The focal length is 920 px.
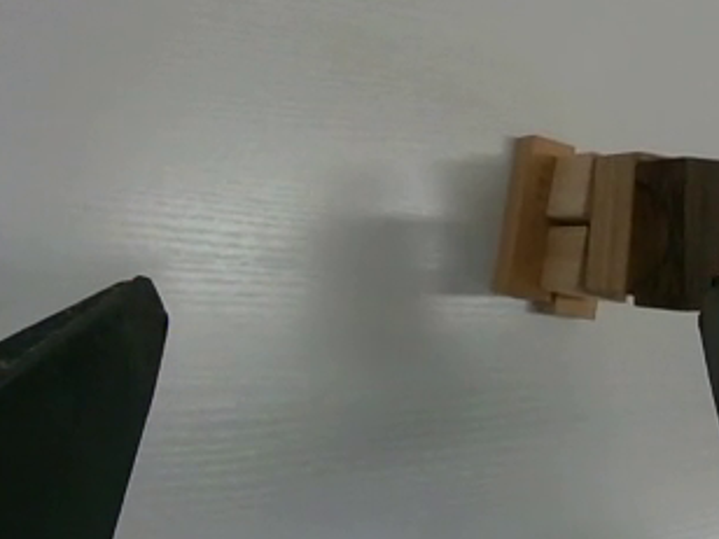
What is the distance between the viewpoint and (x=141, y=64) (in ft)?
1.194

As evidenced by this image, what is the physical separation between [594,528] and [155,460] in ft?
0.706

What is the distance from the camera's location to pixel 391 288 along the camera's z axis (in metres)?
0.406

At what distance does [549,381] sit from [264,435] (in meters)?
0.139

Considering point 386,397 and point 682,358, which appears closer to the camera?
point 386,397

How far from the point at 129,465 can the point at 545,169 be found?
12.15 inches

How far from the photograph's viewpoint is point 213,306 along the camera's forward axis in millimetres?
379

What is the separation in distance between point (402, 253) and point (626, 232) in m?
0.099

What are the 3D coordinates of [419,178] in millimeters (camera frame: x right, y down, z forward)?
(27, -41, 409)

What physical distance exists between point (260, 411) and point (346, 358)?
4.2 cm

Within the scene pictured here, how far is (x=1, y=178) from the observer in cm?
34.8

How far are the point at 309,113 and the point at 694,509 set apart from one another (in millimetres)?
288

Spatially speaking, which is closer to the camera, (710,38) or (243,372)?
(243,372)

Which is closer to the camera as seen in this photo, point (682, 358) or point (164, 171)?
point (164, 171)

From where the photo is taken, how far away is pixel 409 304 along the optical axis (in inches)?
16.15

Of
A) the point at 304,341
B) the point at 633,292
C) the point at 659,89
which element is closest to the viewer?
the point at 633,292

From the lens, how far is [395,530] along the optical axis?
412mm

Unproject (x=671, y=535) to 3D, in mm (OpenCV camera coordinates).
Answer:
(161, 137, 469)

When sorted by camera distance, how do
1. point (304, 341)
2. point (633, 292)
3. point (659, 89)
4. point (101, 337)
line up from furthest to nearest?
point (659, 89), point (304, 341), point (633, 292), point (101, 337)

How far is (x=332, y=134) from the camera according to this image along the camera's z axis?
1.292 feet

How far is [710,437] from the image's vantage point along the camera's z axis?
477 mm

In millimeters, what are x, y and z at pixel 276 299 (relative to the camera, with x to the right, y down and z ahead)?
(-33, 12, 388)

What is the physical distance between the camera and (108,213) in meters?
0.362
